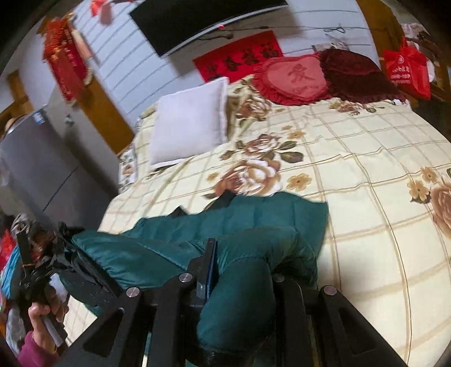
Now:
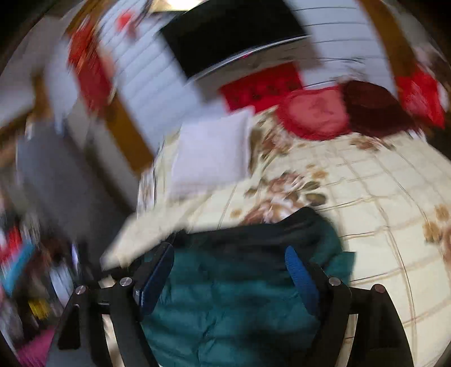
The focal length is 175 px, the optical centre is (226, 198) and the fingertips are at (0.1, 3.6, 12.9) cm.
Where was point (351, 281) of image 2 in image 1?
[328, 237]
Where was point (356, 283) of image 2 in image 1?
[336, 240]
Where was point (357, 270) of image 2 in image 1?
[334, 226]
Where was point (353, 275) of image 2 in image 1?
[330, 231]
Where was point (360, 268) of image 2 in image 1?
[338, 223]
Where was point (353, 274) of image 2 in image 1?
[331, 229]
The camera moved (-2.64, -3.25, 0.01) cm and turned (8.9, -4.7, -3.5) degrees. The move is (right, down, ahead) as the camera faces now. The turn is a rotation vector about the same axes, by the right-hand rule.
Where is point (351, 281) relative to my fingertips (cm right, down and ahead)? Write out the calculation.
In image 1: (328, 237)
Lens distortion: too large to triangulate
Depth by eye ~ 21.5 cm
Right of the camera ~ 21.2 cm
Down from the camera ~ 14.0 cm
From the fingertips = (right, down, depth) - fingertips = (21.2, 14.0, 21.5) - (0.1, 3.6, 12.9) = (21.1, 10.4, 8.6) cm
Between the fingers? no
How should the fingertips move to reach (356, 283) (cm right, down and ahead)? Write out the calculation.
In image 1: (336, 240)
Lens distortion: too large to triangulate
Depth by eye ~ 20.6 cm
Right of the camera ~ 21.9 cm
Down from the camera ~ 14.2 cm
From the fingertips = (right, down, depth) - fingertips = (21.9, 14.2, 20.6) - (0.1, 3.6, 12.9) = (21.8, 10.6, 7.7) cm
Between the fingers? no
